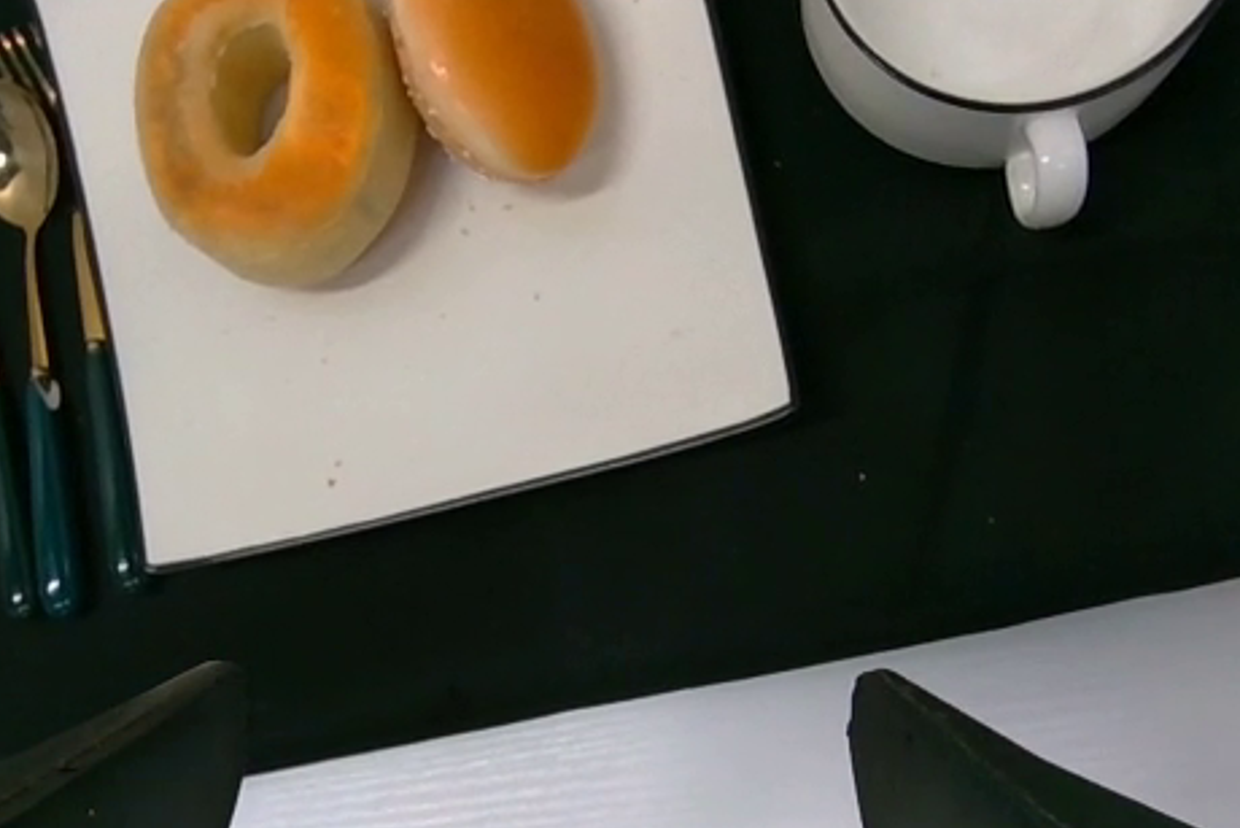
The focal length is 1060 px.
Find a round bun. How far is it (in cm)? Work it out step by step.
Position in the image: (265, 22)
Endpoints: (140, 158), (396, 73)
Apparent size = sqrt((396 - 140)**2 + (158 - 73)**2) = 270 px
True size ~ 8.1 cm
Distance from the camera = focal length * true size / apparent size = 1060 * 8.1 / 270 = 31.8 cm
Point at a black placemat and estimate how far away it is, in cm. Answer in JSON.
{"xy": [1103, 408], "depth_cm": 29.4}
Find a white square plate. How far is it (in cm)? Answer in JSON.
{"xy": [570, 327], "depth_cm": 32.0}
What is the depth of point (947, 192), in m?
0.304
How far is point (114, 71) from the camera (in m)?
0.345
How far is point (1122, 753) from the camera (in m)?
0.303
